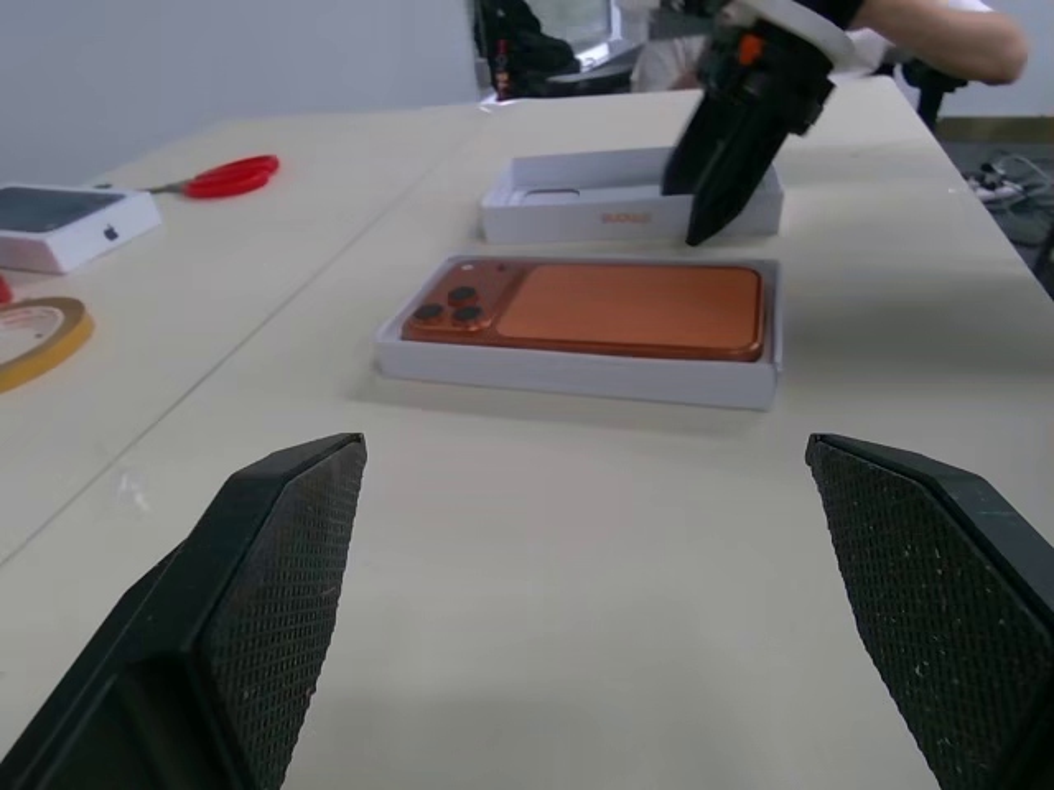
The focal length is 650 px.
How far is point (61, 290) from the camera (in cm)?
43.2
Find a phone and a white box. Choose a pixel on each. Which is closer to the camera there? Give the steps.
Phone: at (661, 311), depth ≈ 27.8 cm
White box: at (741, 385), depth ≈ 24.5 cm
Compare the depths: 24.5 < 27.8
Closer: white box
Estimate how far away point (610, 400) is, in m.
0.27
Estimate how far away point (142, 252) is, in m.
0.47
